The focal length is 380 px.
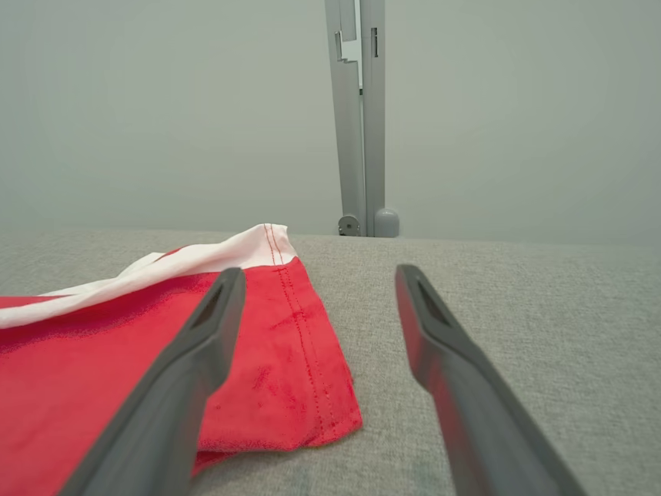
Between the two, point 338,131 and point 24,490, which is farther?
point 338,131

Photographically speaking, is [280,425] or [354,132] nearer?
[280,425]

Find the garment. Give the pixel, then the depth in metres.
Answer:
[8, 388], 0.173 metres

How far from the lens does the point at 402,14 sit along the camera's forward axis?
0.47m

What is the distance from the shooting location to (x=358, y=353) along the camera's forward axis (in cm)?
20.2

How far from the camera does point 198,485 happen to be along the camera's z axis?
0.15 m

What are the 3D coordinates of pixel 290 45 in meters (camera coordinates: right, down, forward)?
(-0.054, -0.274, 0.510)

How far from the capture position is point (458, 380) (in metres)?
0.07

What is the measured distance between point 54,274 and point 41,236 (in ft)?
0.37

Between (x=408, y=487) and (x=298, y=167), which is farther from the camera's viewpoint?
(x=298, y=167)

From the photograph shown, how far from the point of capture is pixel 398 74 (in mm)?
512

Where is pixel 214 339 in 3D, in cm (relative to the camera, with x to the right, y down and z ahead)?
(-2.5, 2.0, 8.2)

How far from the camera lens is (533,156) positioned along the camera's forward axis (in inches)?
20.74

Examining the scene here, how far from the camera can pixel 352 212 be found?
0.63 meters

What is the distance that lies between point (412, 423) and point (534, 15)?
0.49 m

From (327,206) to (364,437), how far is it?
48.9 cm

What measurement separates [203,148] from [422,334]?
0.61 m
